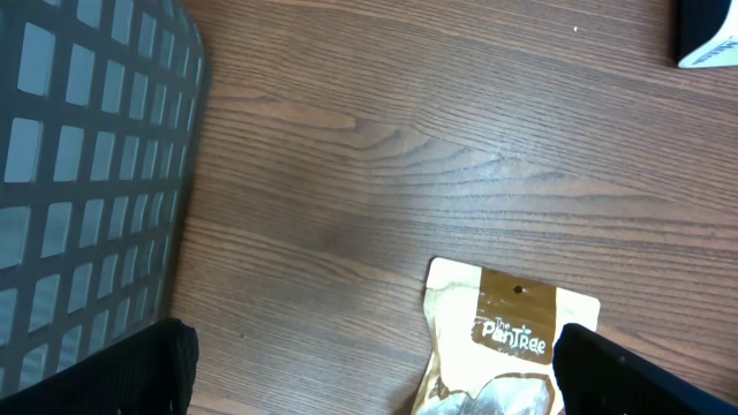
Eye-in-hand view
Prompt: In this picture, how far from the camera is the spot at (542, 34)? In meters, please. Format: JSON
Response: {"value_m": 0.315}

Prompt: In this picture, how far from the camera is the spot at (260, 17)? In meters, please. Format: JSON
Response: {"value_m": 0.322}

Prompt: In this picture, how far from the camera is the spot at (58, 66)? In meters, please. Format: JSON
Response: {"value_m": 0.158}

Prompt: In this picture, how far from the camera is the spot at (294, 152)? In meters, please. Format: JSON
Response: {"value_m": 0.329}

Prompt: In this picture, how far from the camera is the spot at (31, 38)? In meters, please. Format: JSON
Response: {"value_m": 0.143}

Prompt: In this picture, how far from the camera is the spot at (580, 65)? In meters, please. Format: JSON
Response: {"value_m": 0.315}

